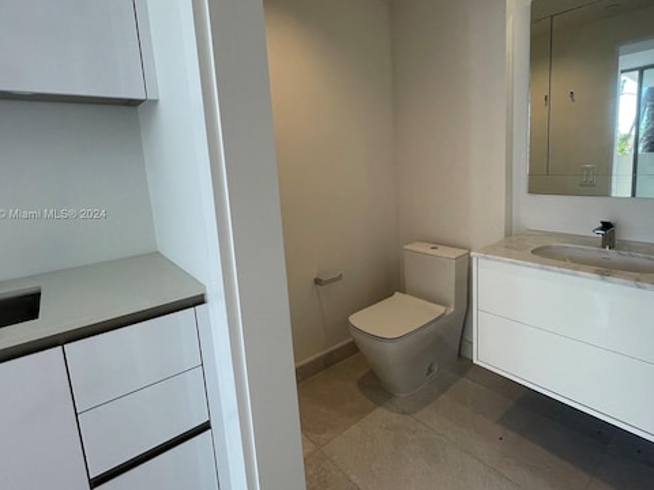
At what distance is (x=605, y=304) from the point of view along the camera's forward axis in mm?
1203

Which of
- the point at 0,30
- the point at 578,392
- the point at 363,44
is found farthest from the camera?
the point at 363,44

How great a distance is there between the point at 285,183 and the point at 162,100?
86 centimetres

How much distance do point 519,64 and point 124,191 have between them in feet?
6.49

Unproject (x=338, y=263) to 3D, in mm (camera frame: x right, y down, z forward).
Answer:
(89, 104, 2297)

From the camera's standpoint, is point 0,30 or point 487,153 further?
point 487,153

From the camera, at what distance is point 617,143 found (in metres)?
1.43

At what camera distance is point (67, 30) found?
1.15 meters

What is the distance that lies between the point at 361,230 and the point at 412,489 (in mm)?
1398

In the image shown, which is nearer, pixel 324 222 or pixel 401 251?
pixel 324 222

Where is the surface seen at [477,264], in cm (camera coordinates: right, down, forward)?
(70, 8, 159)

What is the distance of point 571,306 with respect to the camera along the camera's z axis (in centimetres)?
130

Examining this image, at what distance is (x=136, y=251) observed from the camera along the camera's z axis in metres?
1.67

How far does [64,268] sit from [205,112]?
1.08 m

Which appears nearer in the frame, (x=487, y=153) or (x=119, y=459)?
(x=119, y=459)

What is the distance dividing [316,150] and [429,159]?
0.73 meters

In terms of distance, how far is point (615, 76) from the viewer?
4.56 feet

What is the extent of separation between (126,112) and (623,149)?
2141mm

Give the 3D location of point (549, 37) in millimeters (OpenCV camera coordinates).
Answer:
(1093, -1020, 1559)

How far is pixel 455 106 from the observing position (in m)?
1.97

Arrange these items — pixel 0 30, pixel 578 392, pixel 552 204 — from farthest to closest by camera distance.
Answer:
pixel 552 204 → pixel 578 392 → pixel 0 30

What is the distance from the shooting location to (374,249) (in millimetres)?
2467

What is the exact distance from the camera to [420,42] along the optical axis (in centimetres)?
209
